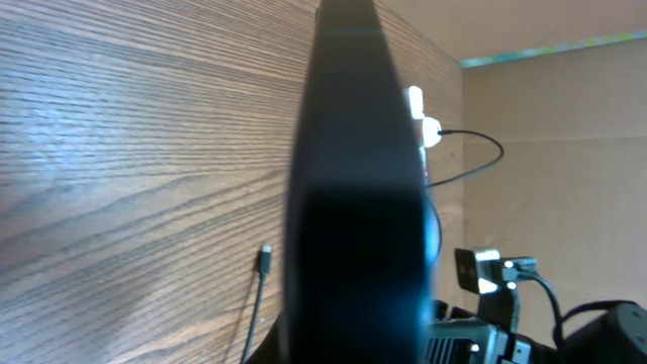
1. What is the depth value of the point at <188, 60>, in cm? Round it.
26 cm
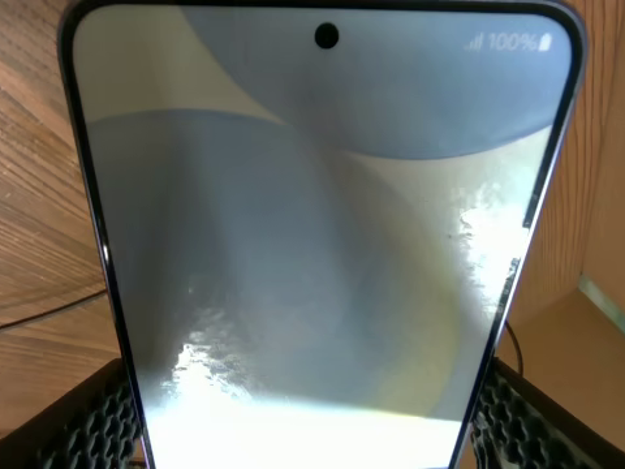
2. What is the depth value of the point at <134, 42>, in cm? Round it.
6 cm
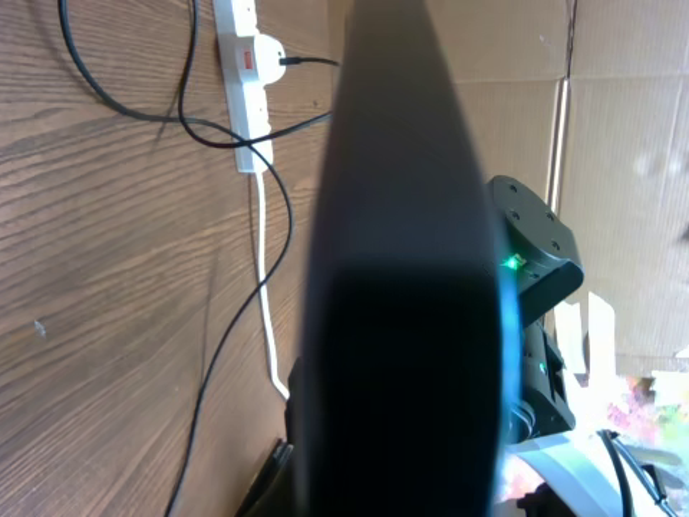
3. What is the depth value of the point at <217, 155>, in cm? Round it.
51 cm
